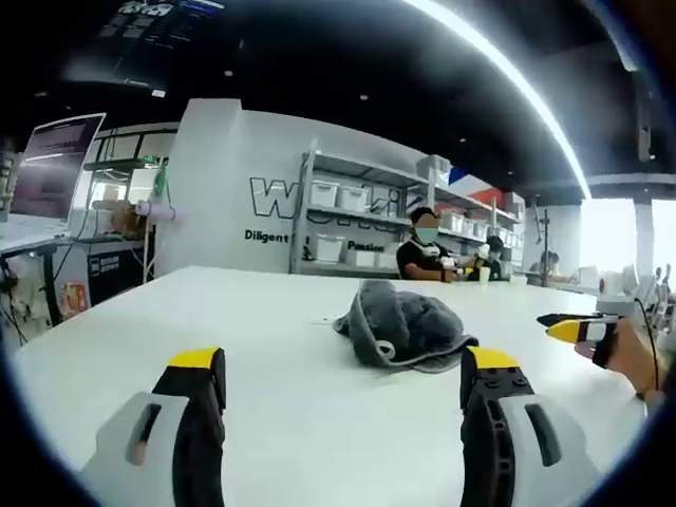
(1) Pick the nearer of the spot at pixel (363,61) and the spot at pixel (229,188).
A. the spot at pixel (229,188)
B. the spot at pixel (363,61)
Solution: B
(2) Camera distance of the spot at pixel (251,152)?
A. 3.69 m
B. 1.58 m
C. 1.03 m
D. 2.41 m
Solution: D
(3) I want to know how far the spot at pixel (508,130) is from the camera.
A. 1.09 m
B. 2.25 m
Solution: B
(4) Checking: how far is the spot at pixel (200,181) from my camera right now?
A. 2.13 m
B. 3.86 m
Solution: A
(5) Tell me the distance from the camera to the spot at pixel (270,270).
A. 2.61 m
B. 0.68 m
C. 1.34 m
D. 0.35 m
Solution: A
